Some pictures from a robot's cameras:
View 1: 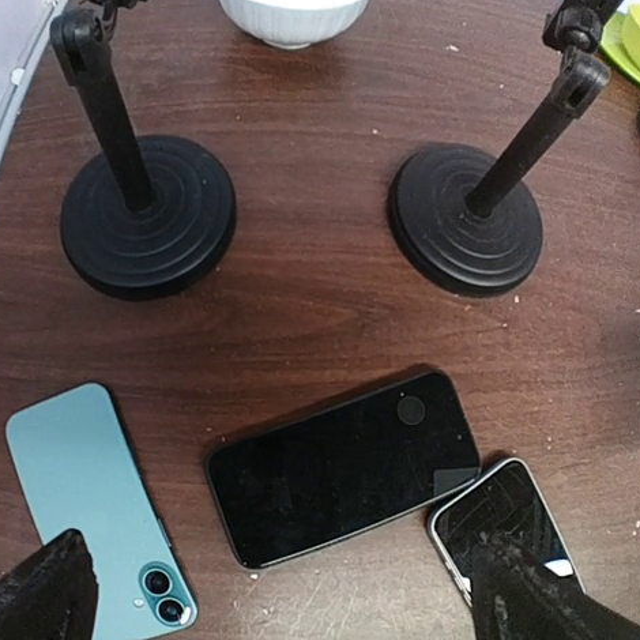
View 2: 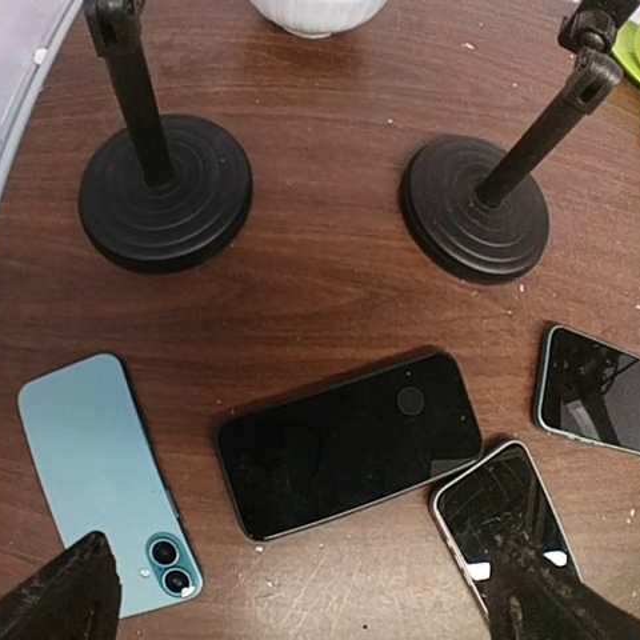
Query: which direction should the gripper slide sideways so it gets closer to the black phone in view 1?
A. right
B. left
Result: A
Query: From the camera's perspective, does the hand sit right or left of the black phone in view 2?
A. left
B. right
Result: A
